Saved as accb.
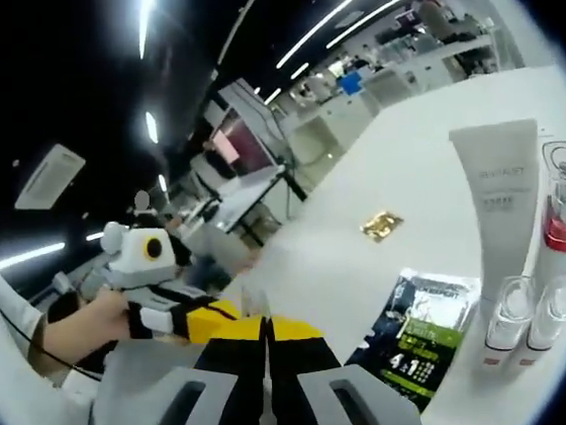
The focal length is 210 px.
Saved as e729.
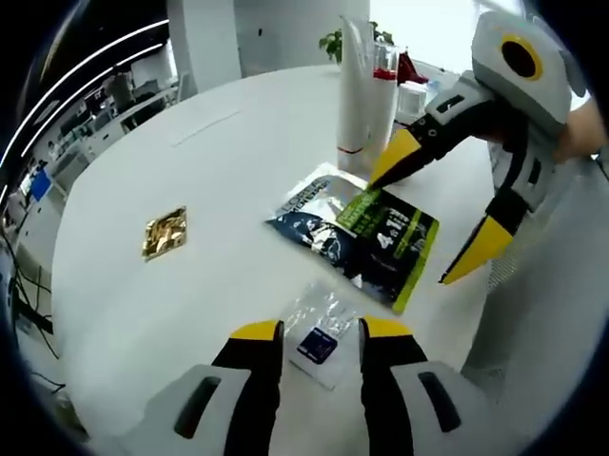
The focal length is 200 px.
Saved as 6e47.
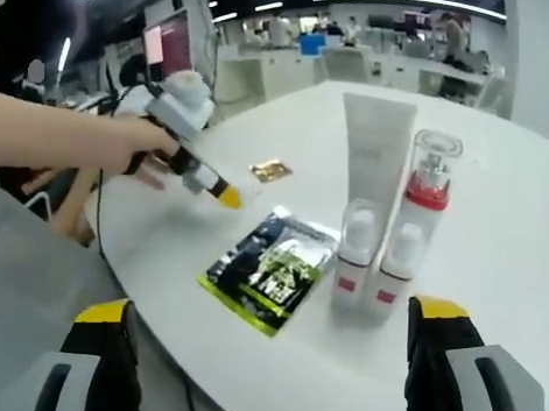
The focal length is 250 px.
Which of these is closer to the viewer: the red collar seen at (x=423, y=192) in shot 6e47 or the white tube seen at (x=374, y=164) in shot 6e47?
the red collar

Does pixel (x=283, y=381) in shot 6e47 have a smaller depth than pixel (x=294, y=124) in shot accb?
yes

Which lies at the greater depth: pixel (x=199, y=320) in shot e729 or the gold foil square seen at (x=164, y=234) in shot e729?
the gold foil square seen at (x=164, y=234) in shot e729

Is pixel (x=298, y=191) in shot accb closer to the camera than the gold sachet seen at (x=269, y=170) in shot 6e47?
no

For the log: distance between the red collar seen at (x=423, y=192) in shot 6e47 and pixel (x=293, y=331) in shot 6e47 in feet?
approx. 0.6 feet

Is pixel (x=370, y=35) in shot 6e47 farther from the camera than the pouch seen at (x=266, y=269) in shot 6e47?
yes

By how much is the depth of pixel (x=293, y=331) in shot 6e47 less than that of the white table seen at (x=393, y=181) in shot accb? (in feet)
0.7 feet

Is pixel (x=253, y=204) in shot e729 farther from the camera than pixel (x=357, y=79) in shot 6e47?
no

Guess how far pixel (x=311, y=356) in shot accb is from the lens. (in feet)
approx. 0.2 feet

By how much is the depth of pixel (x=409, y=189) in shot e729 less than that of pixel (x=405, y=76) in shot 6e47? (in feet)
5.3 feet

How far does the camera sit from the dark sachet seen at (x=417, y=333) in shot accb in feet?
approx. 0.6 feet

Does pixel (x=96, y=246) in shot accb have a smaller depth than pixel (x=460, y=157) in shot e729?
no

